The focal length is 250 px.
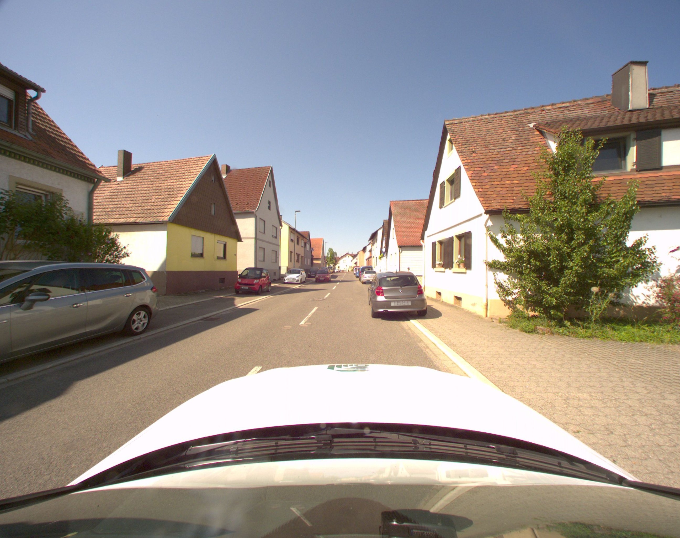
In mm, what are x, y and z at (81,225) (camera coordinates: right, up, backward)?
(-8674, 1367, -8374)

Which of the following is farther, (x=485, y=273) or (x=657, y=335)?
(x=485, y=273)

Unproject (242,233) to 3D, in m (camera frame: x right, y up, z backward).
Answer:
(-9.38, 3.03, -23.28)

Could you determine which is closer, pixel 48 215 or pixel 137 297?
pixel 137 297

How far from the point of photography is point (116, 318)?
5.36 meters

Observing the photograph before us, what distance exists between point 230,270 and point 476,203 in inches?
646

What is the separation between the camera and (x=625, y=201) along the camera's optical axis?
5.32 meters

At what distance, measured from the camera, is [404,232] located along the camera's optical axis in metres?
21.8

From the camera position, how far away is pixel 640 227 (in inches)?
259

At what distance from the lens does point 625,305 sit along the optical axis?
660 centimetres

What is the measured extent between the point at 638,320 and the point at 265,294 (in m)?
14.9

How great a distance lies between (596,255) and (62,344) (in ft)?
38.7

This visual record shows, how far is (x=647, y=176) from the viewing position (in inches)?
274

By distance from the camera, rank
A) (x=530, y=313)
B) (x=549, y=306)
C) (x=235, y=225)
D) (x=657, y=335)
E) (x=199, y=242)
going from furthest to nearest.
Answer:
1. (x=235, y=225)
2. (x=199, y=242)
3. (x=530, y=313)
4. (x=549, y=306)
5. (x=657, y=335)

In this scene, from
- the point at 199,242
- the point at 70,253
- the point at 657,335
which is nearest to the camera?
the point at 657,335

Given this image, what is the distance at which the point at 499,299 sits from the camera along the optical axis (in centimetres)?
747

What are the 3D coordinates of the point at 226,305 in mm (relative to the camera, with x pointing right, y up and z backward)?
(-4948, -1561, -10627)

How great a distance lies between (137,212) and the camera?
43.0ft

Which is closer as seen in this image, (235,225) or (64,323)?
(64,323)

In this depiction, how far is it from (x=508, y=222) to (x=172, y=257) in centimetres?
1448

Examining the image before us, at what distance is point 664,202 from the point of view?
6.18 m

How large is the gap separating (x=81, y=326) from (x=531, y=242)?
972cm

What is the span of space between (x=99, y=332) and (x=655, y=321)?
39.9ft
